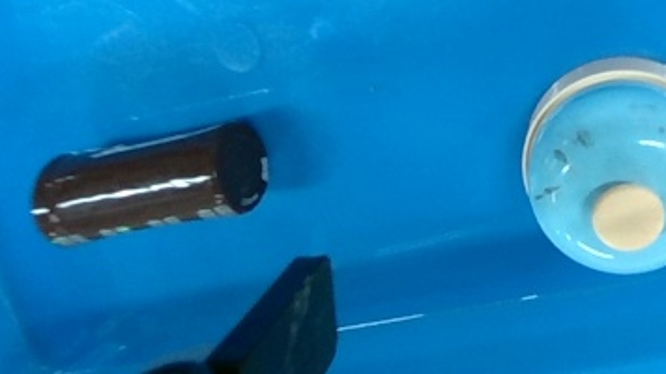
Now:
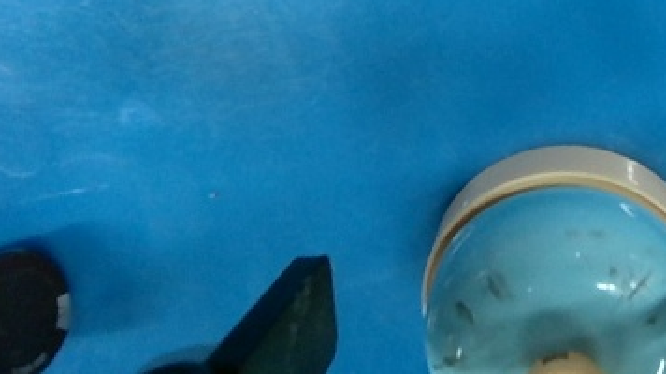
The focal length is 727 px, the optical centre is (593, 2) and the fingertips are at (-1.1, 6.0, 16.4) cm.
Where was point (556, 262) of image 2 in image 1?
[623, 123]
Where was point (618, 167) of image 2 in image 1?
[661, 70]
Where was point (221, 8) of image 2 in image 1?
out of view
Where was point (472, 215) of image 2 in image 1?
[560, 100]
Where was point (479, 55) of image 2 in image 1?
out of view
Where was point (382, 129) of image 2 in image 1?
[495, 43]
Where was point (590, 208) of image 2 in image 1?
[643, 93]
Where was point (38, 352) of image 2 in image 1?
[254, 192]
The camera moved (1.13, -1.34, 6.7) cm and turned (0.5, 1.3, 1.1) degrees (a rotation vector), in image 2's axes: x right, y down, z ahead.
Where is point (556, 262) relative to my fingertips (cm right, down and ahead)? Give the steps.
Match in image 1: (623, 123)
Lens distortion: small
Without the rotation = (623, 123) rotated by (-0.5, -1.3, -1.1) degrees = (609, 129)
Disparity in y = 129 - 262 = -133 px
Pixels from centre = 129 - 2 = 127 px
Depth = (focal length · move down - pixels from centre · move ahead) / disparity = (727 · (-1.34) - 127 · 6.7) / (-133) = (-974.18 - 850.9) / (-133) = -1825.08 / (-133) = 13.7 cm
Right of the camera = (x - centre x) · depth / focal length = (556 - 593) · 13.7 / 727 = -0.7 cm
Down from the camera = (y - centre y) · depth / focal length = (262 - 2) · 13.7 / 727 = 4.9 cm
Offset = (right, down, depth) - fingertips = (-0.7, 4.9, 13.7) - (-1.1, 6.0, 16.4) = (0.4, -1.1, -2.7) cm
Would the fingertips close on that exact spot? maybe
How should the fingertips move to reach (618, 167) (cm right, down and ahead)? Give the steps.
Match in image 1: (661, 70)
Lens distortion: small
Without the rotation = (661, 70) rotated by (-0.5, -1.3, -1.1) degrees = (646, 75)
Disparity in y = 75 - 167 = -92 px
Pixels from centre = 75 - 2 = 73 px
Depth = (focal length · move down - pixels from centre · move ahead) / disparity = (727 · (-1.34) - 73 · 6.7) / (-92) = (-974.18 - 489.1) / (-92) = -1463.28 / (-92) = 15.9 cm
Right of the camera = (x - centre x) · depth / focal length = (618 - 593) · 15.9 / 727 = 0.5 cm
Down from the camera = (y - centre y) · depth / focal length = (167 - 2) · 15.9 / 727 = 3.6 cm
Offset = (right, down, depth) - fingertips = (0.5, 3.6, 15.9) - (-1.1, 6.0, 16.4) = (1.6, -2.4, -0.5) cm
Would the fingertips close on that exact spot? no
